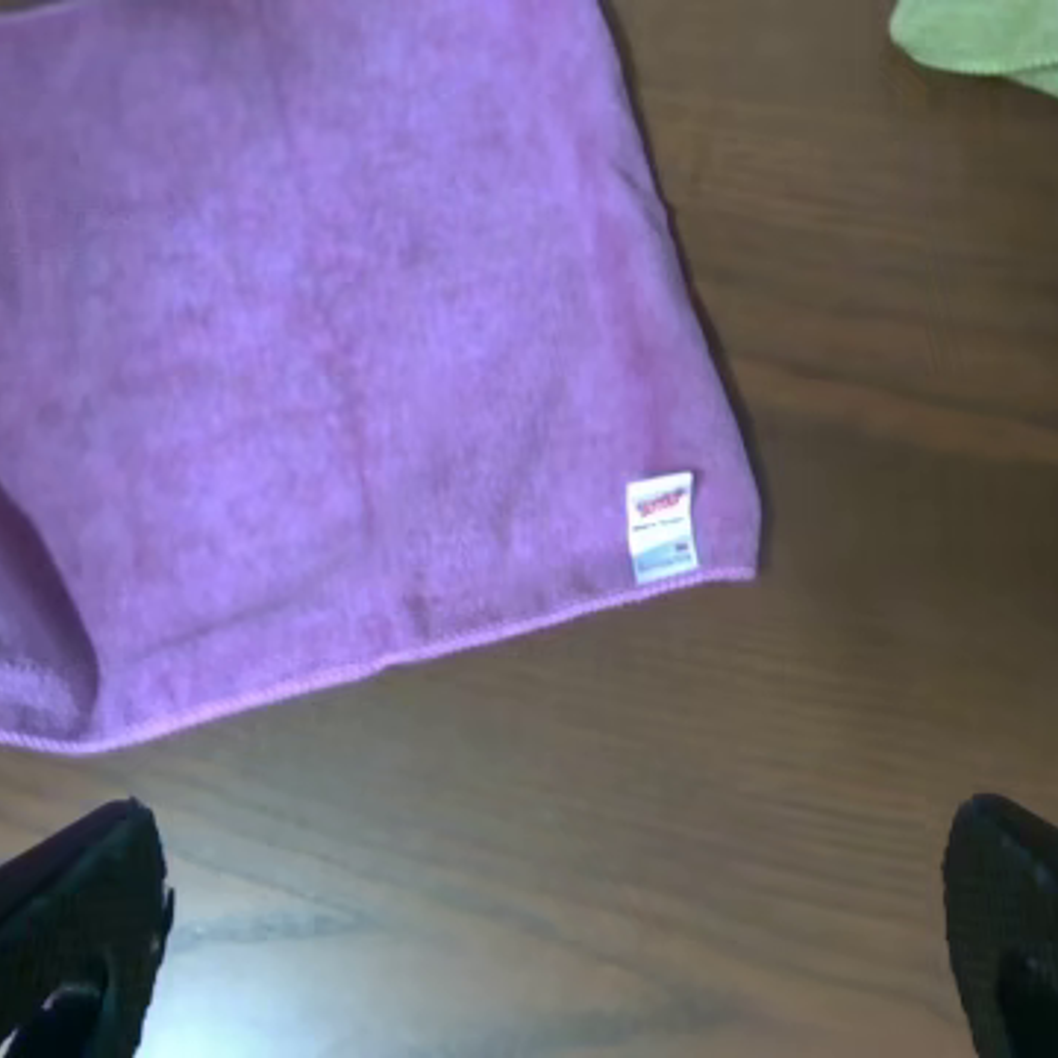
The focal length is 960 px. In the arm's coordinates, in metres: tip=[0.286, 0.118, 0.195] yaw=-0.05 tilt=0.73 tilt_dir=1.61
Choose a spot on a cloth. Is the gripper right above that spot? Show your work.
Cloth: at (318, 365)
Spot straight below the gripper: (593, 835)
Error right in the picture ≈ -0.095 m
Error up in the picture ≈ 0.155 m
Picture right, in the arm's axes = (cos(yaw), sin(yaw)) = (cos(-0.05), sin(-0.05)) = (0.999, -0.050)
Picture up, in the arm's axes = (-sin(yaw), cos(yaw)) = (0.050, 0.999)
Move = error right * picture right + error up * picture up = -0.095 * (0.999, -0.050) + 0.155 * (0.050, 0.999) = (-0.087, 0.160) m
Target = tip + move = (0.286, 0.118) + (-0.087, 0.160) = (0.199, 0.278) m
Length of the move = sqrt((-0.087)^2 + 0.160^2) = 0.182 m
Lined up (within 0.02 m)? 0.182 >= 0.02, so no
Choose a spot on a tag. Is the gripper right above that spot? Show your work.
Tag: at (662, 553)
Spot straight below the gripper: (593, 835)
Error right in the picture ≈ 0.024 m
Error up in the picture ≈ 0.087 m
Picture right, in the arm's axes = (cos(yaw), sin(yaw)) = (cos(-0.05), sin(-0.05)) = (0.999, -0.050)
Picture up, in the arm's axes = (-sin(yaw), cos(yaw)) = (0.050, 0.999)
Move = error right * picture right + error up * picture up = 0.024 * (0.999, -0.050) + 0.087 * (0.050, 0.999) = (0.028, 0.086) m
Target = tip + move = (0.286, 0.118) + (0.028, 0.086) = (0.314, 0.204) m
Length of the move = sqrt(0.028^2 + 0.086^2) = 0.090 m
Lined up (within 0.02 m)? 0.090 >= 0.02, so no
